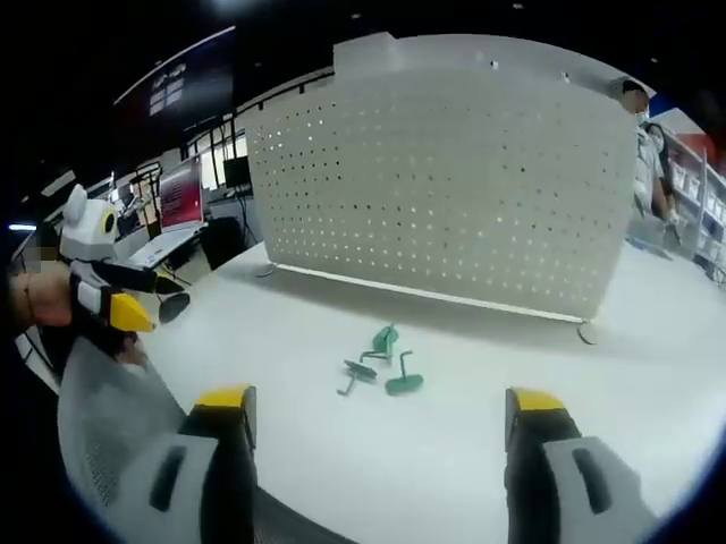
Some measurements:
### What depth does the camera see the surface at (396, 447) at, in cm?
Approx. 19.5 centimetres.

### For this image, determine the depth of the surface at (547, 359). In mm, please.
Approx. 261 millimetres.

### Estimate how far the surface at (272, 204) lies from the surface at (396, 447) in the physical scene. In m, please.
Approx. 0.489 metres.

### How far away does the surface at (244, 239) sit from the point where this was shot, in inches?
Approx. 89.1 inches.

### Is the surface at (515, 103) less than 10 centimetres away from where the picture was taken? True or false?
False.

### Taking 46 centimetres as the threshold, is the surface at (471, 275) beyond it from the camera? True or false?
False.

